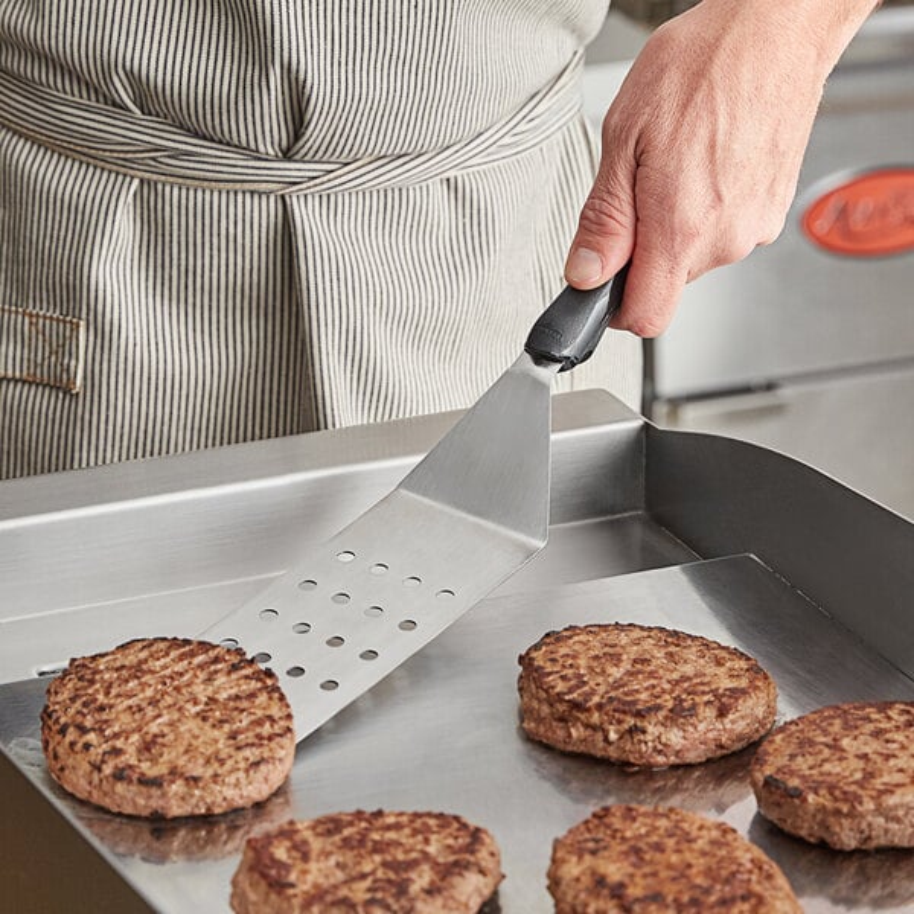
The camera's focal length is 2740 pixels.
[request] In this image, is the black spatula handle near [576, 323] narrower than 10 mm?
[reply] No
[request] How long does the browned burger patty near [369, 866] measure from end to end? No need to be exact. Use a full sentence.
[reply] The length of the browned burger patty near [369, 866] is about 94 mm.
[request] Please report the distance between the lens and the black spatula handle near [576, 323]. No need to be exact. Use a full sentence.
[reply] Seen from the camera, the black spatula handle near [576, 323] lies at a depth of 1199 mm.
